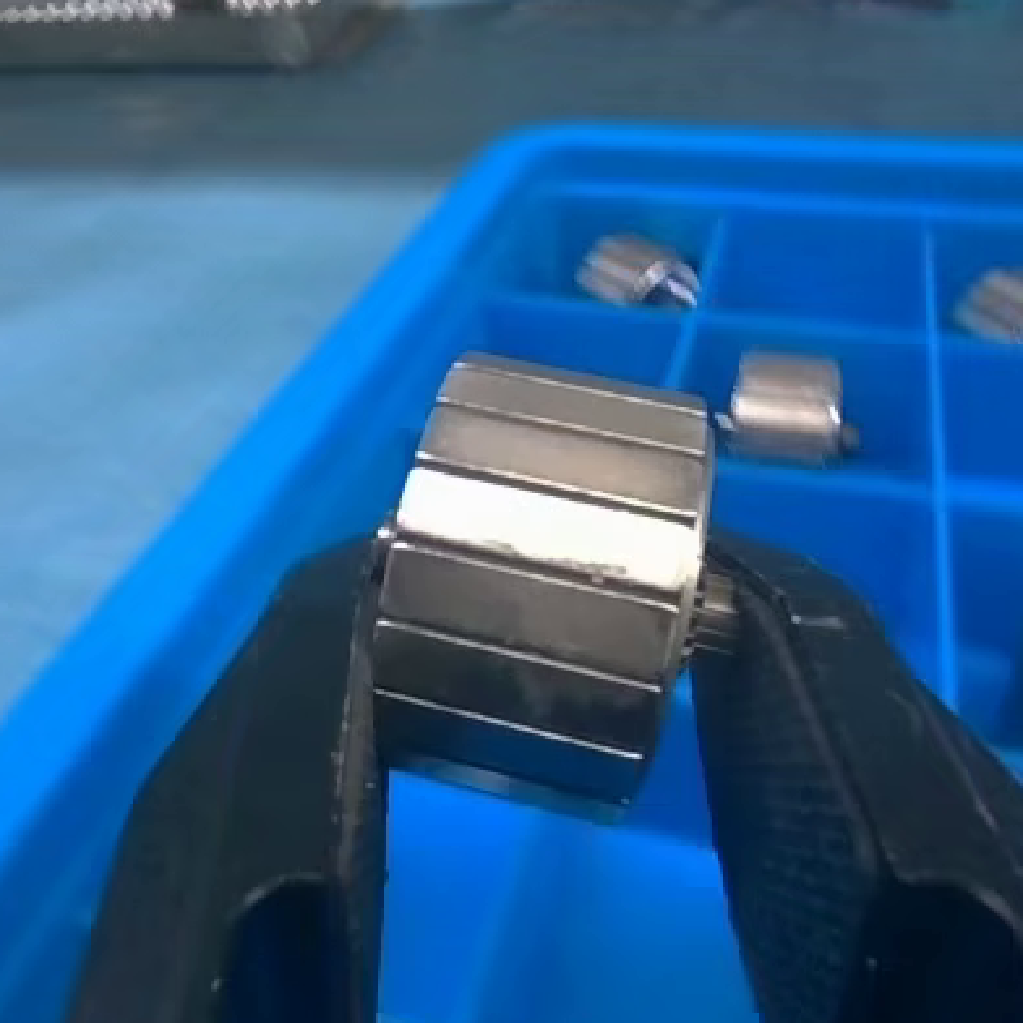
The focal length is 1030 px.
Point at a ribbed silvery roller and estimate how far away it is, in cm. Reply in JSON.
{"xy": [549, 598], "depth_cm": 8.0}
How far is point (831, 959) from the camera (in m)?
0.063
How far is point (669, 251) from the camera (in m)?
0.255
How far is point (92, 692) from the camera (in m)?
0.128
